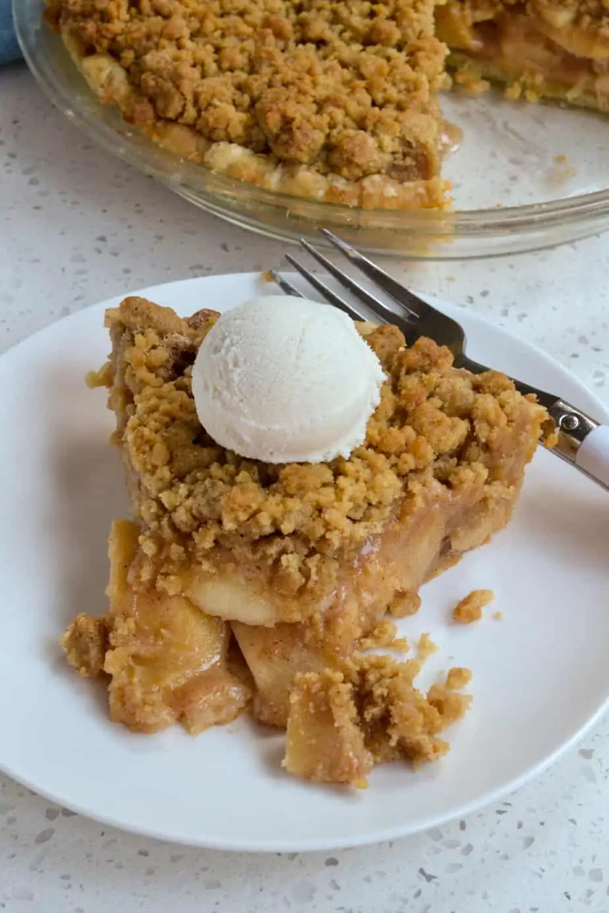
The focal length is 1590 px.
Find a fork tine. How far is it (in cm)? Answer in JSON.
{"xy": [350, 284], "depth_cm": 49.6}
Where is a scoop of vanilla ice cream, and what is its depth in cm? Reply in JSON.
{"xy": [286, 381], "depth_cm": 39.6}
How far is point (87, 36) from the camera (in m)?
0.549
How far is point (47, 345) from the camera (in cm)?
46.7
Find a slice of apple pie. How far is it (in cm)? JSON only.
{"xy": [290, 546], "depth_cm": 39.8}
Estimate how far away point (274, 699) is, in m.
0.395
